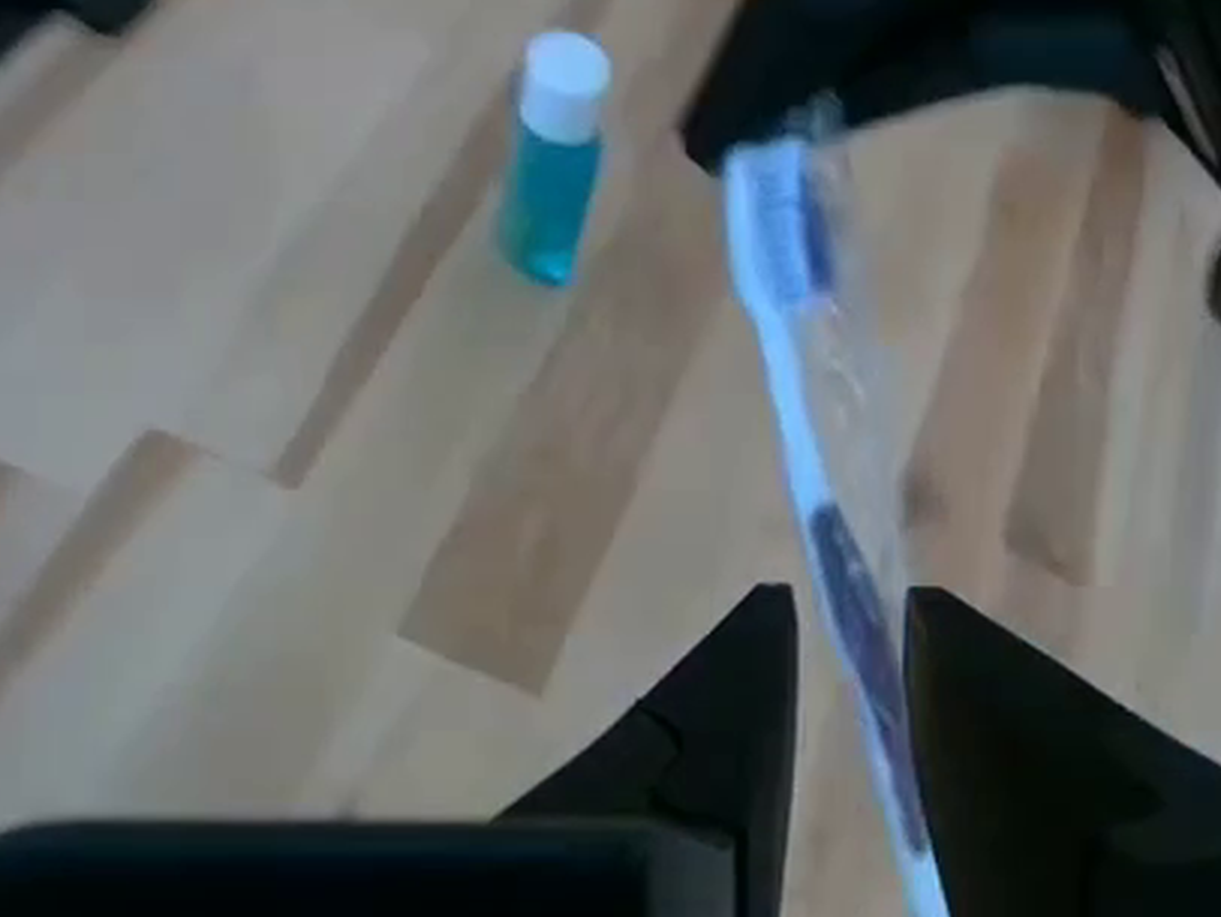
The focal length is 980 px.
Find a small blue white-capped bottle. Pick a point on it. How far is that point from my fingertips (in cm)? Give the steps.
Where the fingertips would meet: pixel (853, 626), depth ≈ 10.9 cm
Small blue white-capped bottle: pixel (566, 64), depth ≈ 26.2 cm
Forward = object depth - fingertip depth = 26.2 - 10.9 = 15.3 cm
Right of the fingertips ≈ -6.2 cm
Down from the fingertips ≈ -12.5 cm
Straight-line distance = sqrt(forward^2 + right^2 + down^2) = sqrt(15.3^2 + (-6.2)^2 + (-12.5)^2) = 20.7 cm
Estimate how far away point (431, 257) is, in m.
0.327
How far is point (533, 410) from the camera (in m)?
0.319
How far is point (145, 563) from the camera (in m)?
0.266
